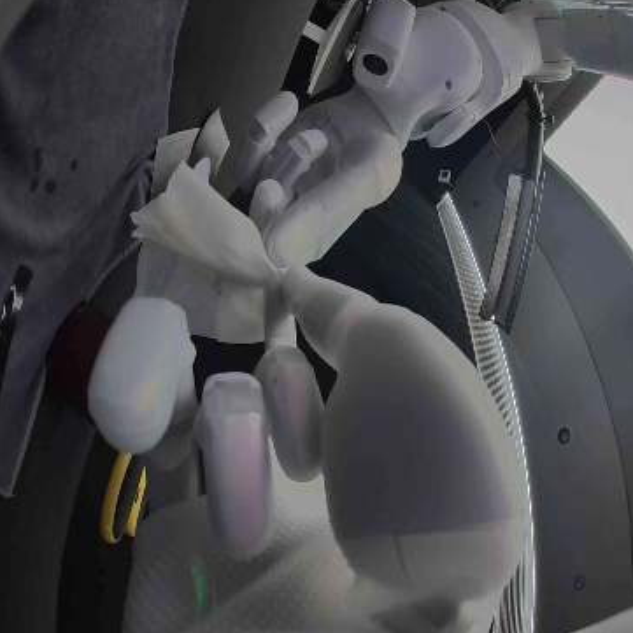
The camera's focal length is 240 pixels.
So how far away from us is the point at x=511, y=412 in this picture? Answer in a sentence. I'd estimate 0.97 m.
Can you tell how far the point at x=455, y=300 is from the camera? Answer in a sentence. It's 1.50 m away.
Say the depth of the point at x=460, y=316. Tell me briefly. Depth: 1.44 m.
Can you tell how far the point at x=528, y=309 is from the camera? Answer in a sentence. Its depth is about 1.07 m.
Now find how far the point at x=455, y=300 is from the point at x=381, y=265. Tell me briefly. Roughly 0.66 m.
